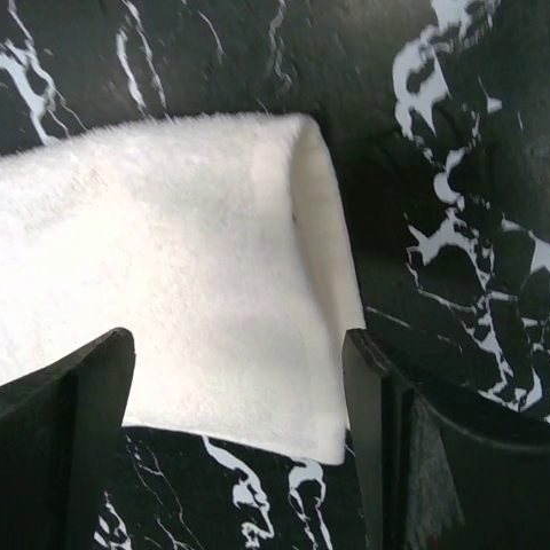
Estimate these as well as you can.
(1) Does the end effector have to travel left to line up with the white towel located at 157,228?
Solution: yep
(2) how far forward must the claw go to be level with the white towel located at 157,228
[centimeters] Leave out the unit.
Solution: 6.5
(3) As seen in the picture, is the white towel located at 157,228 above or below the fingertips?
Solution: above
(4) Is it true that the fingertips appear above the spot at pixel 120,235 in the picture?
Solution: nope
